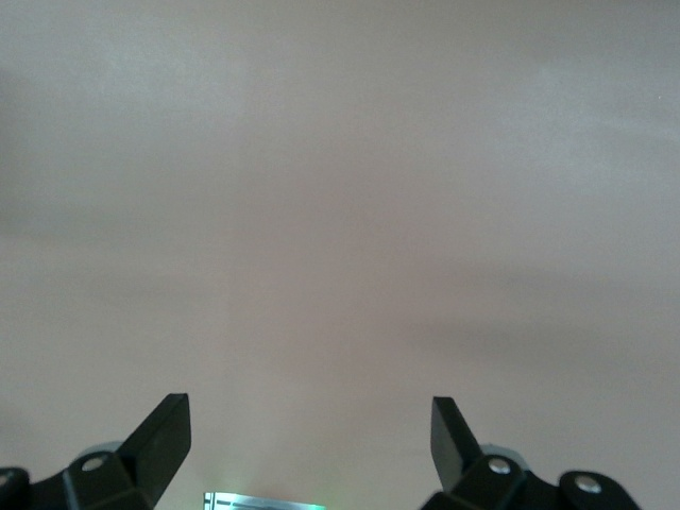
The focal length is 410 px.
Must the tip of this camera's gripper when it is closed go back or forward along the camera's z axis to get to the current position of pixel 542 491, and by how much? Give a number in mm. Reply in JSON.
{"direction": "back", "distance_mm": 62}

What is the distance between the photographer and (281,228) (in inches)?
21.80

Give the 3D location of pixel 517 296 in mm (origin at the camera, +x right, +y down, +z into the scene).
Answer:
(244, 56, 570)

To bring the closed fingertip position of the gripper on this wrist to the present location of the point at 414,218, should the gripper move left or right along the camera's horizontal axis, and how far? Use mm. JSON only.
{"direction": "right", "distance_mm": 107}

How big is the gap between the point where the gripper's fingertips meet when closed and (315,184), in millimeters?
407

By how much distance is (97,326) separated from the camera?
23.31 inches

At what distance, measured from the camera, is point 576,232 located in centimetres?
54.8

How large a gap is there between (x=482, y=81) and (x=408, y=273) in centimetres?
26.2

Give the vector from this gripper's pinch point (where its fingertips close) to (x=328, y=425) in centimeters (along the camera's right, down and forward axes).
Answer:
(-1.0, 19.7, 45.8)

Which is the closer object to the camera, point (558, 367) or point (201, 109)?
point (201, 109)

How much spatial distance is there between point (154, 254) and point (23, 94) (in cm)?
25.6

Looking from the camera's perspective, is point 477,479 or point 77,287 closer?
point 477,479

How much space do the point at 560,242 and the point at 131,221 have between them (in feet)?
1.909

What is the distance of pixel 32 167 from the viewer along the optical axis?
1.775ft

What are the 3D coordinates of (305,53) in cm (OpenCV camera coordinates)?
(-4.6, -25.0, 50.3)

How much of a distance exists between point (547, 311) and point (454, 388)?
17.2 cm

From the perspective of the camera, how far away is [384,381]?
603mm

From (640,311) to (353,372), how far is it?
414mm

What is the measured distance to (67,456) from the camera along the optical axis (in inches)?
25.32

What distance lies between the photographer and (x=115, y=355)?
60.2cm

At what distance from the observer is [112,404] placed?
62.1 cm

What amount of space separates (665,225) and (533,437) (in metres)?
0.354

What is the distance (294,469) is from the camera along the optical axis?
25.25 inches

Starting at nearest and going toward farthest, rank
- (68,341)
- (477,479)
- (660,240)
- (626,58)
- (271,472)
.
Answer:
(477,479) → (626,58) → (660,240) → (68,341) → (271,472)

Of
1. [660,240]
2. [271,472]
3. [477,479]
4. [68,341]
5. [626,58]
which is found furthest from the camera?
[271,472]

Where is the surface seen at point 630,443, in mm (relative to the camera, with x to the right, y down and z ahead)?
(437, 284, 619)
